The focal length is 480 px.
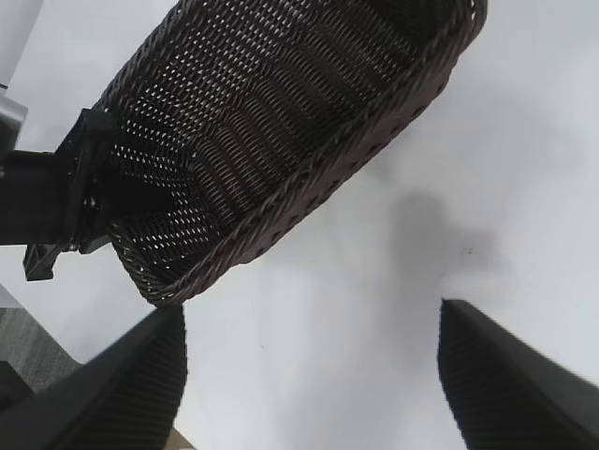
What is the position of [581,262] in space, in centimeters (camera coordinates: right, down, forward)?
(16.9, 2.9, 29.3)

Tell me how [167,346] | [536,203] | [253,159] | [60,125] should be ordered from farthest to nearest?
[60,125] > [253,159] > [536,203] > [167,346]

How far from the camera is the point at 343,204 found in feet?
1.233

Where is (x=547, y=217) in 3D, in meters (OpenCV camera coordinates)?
(0.155, 0.002, 0.307)

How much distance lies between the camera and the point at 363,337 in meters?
0.343

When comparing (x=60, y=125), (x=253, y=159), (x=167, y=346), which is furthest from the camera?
(x=60, y=125)

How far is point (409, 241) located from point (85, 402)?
0.290m

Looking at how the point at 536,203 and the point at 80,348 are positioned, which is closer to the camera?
the point at 536,203

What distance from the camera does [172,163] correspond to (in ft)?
1.355

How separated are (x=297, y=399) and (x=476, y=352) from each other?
282 millimetres

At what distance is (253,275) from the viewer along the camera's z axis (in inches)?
15.70

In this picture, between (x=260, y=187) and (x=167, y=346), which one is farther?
(x=260, y=187)

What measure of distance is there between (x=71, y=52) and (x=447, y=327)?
2.072 feet

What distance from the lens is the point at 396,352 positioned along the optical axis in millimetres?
330

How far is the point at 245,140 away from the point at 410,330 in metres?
0.202

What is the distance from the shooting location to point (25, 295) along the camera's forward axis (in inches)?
20.88

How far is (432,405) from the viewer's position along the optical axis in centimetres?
31.1

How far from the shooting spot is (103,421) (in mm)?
77

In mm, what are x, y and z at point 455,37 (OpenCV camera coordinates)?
(78, -90, 247)

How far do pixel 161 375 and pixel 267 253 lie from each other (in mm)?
294

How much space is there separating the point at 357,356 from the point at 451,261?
94 mm

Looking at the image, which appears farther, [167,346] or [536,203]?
[536,203]

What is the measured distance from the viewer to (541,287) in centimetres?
29.9
